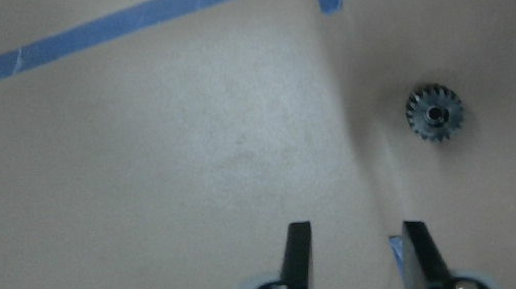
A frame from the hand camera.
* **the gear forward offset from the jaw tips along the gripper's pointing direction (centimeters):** 3.4
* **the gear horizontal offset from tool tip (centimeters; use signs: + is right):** +3.3
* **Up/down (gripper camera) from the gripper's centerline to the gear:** up
